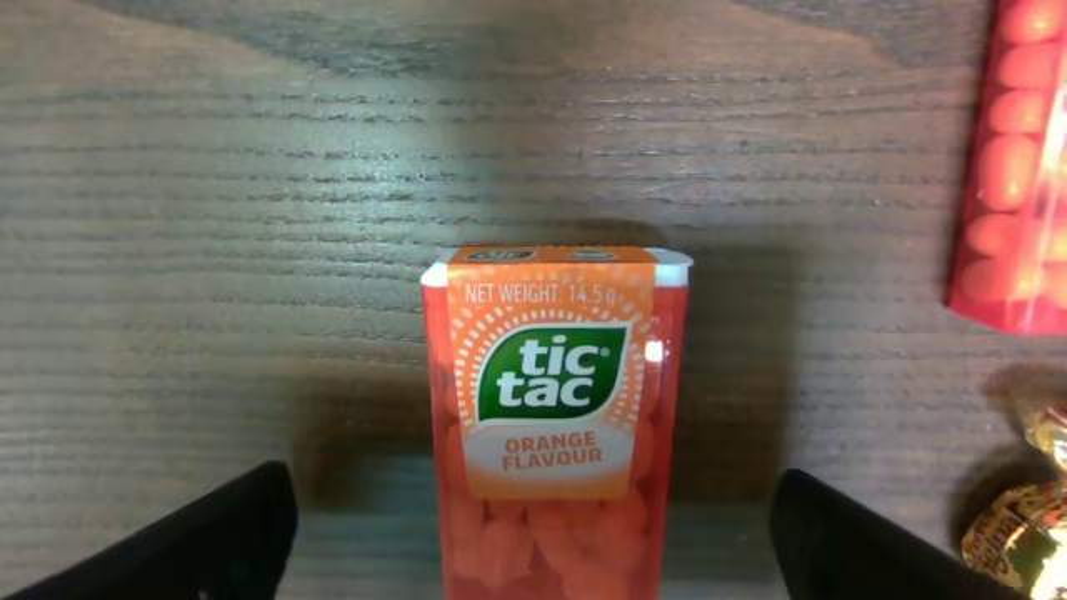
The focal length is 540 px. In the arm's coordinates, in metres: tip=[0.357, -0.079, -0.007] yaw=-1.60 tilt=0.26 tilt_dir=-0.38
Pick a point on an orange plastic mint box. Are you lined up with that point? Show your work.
Orange plastic mint box: at (551, 450)
Where the gripper would land: (523, 501)
Offset right in the picture: about 0.004 m
Offset up in the picture: about 0.017 m
Picture right, in the arm's axes = (cos(yaw), sin(yaw)) = (cos(-1.60), sin(-1.60)) = (-0.029, -1.000)
Picture up, in the arm's axes = (-sin(yaw), cos(yaw)) = (1.000, -0.029)
Move = offset right * picture right + offset up * picture up = 0.004 * (-0.029, -1.000) + 0.017 * (1.000, -0.029) = (0.017, -0.004) m
Goal = tip + move = (0.357, -0.079) + (0.017, -0.004) = (0.374, -0.083) m
Length of the move = sqrt(0.017^2 + (-0.004)^2) = 0.017 m
Lined up (within 0.02 m)? 0.017 < 0.02, so yes
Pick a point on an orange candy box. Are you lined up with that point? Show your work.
Orange candy box: at (551, 400)
Where the gripper would land: (523, 501)
Offset right in the picture: about 0.004 m
Offset up in the picture: about 0.025 m
Picture right, in the arm's axes = (cos(yaw), sin(yaw)) = (cos(-1.60), sin(-1.60)) = (-0.029, -1.000)
Picture up, in the arm's axes = (-sin(yaw), cos(yaw)) = (1.000, -0.029)
Move = offset right * picture right + offset up * picture up = 0.004 * (-0.029, -1.000) + 0.025 * (1.000, -0.029) = (0.025, -0.005) m
Goal = tip + move = (0.357, -0.079) + (0.025, -0.005) = (0.382, -0.084) m
Length of the move = sqrt(0.025^2 + (-0.005)^2) = 0.025 m
Lined up (within 0.02 m)? 0.025 >= 0.02, so no
